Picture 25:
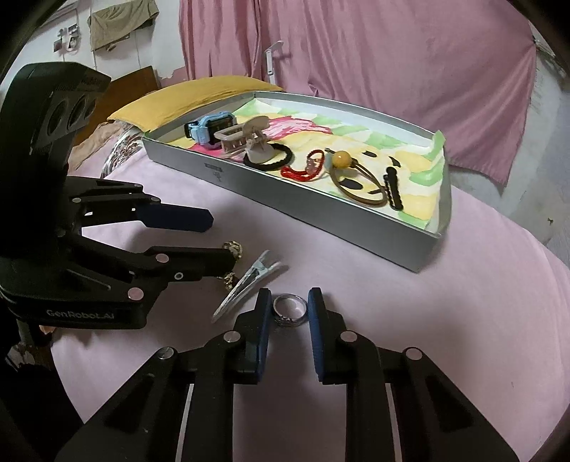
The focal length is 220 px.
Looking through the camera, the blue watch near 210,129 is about 8.9 inches away.
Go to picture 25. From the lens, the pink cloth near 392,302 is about 4.9 inches away.
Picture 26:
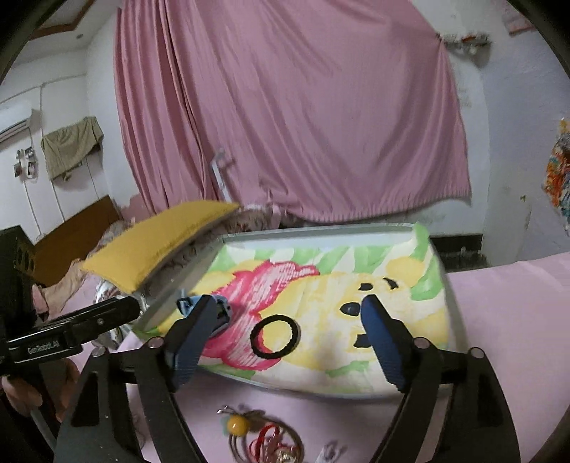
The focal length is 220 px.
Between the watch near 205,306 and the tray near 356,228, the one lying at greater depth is the tray.
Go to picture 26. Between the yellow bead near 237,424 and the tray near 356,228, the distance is 11.8 inches.
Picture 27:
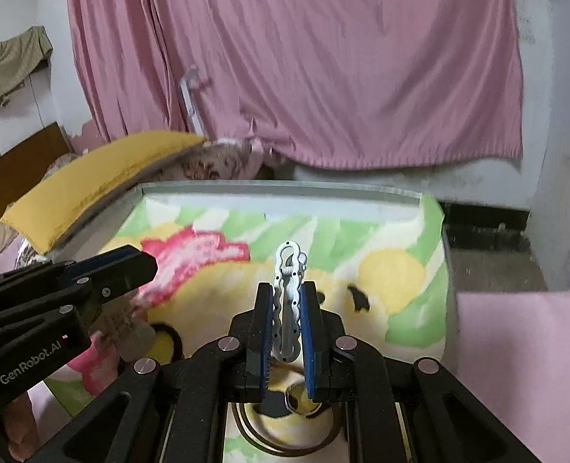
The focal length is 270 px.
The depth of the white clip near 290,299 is 4.8 inches.
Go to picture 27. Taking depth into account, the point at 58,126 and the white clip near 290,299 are 111.9 inches apart.
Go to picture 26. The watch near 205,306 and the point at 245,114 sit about 53.6 inches from each other.
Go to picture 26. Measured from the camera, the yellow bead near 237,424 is 4.7 inches away.
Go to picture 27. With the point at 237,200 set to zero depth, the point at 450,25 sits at 14.7 inches.
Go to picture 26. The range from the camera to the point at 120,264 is 19.3 inches.
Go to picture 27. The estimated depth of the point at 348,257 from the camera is 8.4 inches.
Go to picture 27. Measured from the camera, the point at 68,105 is 62.8 inches away.
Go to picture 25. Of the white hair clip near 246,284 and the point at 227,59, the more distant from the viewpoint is the point at 227,59.
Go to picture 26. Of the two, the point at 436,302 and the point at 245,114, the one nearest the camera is the point at 436,302.
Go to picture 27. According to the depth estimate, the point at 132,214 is 12.5 inches from the camera.
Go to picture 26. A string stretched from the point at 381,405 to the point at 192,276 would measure 12.5 inches.
